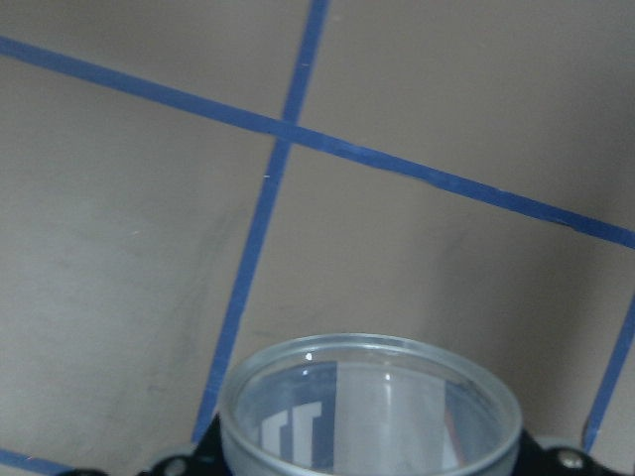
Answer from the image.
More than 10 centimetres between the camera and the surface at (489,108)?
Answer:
Yes.
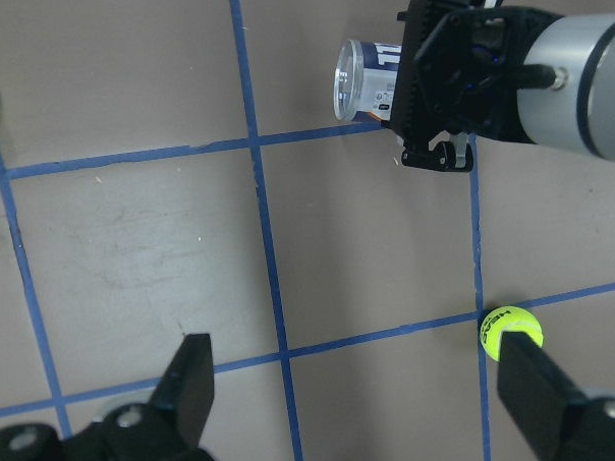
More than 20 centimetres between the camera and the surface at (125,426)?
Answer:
No.
